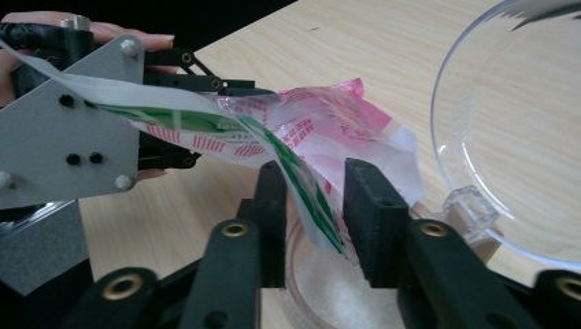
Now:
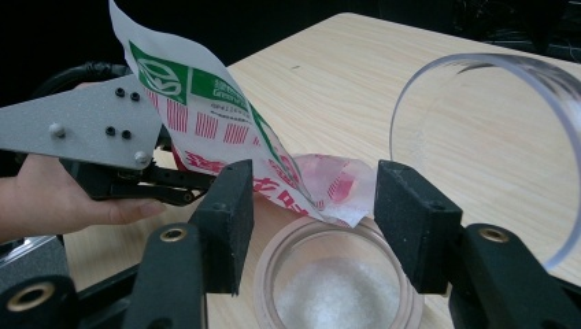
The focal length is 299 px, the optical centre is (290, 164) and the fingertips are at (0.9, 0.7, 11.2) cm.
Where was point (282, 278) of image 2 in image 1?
[300, 252]
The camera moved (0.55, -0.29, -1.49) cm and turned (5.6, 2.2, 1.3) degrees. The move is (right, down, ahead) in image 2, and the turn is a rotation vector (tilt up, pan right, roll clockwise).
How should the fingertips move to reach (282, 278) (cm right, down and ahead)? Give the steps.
Match in image 1: (300, 252)
Lens distortion: small
With the camera's turn undone = (300, 252) rotated by (-5.6, -2.2, -1.3) degrees = (291, 285)
Shift in x = 291 - 282 = 9 px, too small to triangulate
Depth ≈ 15.6 cm
Right of the camera = (x - centre x) × depth / focal length = (282 - 290) × 15.6 / 299 = -0.4 cm
Down from the camera = (y - centre y) × depth / focal length = (278 - 164) × 15.6 / 299 = 5.9 cm
From the fingertips = (right, down, depth) - fingertips = (-0.4, 5.9, 15.6) - (0.9, 0.7, 11.2) = (-1.3, 5.2, 4.4) cm
If I closed now, would that point be between the fingertips? no
